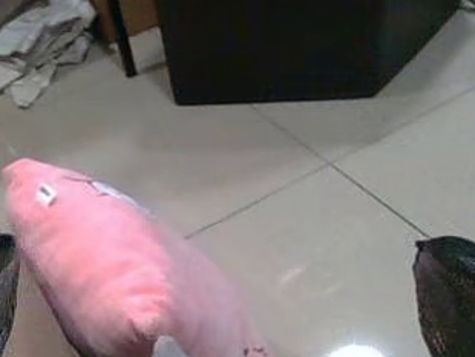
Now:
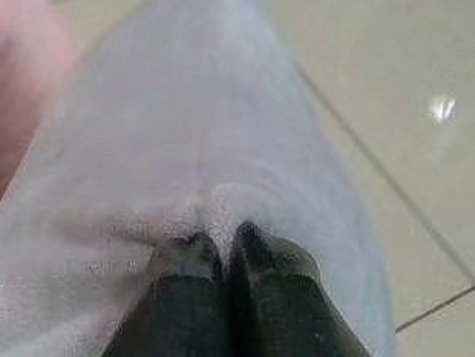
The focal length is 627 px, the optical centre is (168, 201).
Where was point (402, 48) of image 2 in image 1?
out of view
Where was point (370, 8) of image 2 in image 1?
out of view
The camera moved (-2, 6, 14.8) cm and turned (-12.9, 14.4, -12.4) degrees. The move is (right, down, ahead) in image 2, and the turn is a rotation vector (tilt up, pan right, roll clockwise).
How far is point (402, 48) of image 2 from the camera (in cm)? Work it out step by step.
Match in image 1: out of view, so can't triangulate
Estimated depth ≈ 80.6 cm
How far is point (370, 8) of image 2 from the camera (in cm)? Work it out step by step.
Match in image 1: out of view, so can't triangulate
Estimated depth ≈ 83.3 cm
